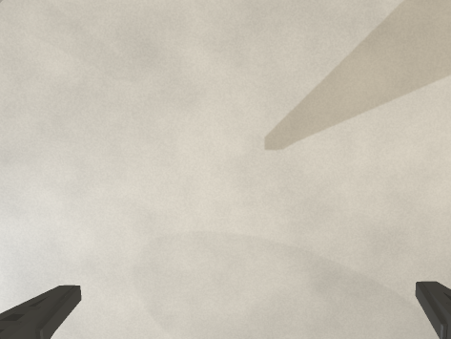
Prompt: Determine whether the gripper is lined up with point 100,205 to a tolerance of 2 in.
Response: No.

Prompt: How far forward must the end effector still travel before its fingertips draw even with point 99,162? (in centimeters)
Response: 5.3 cm.

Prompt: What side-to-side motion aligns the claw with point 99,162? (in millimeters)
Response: 65 mm to the left.

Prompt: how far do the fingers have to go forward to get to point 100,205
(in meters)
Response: 0.053 m.

